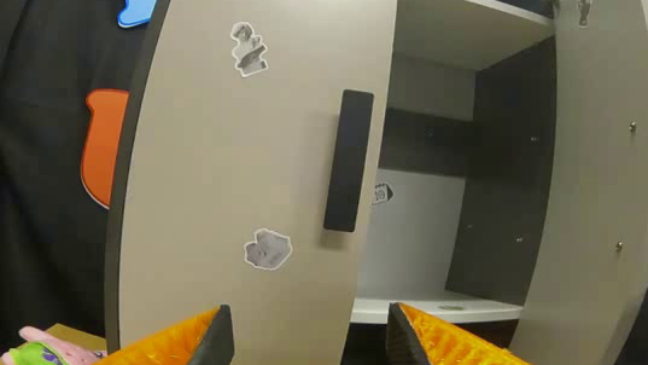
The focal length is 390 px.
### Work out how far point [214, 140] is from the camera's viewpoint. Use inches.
13.8 in.

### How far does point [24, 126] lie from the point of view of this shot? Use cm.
65.4 cm.

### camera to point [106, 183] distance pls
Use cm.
74.0 cm.

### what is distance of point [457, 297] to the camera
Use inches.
23.4 in.

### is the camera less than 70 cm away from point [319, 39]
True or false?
True.

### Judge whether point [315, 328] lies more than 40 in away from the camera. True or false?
False.

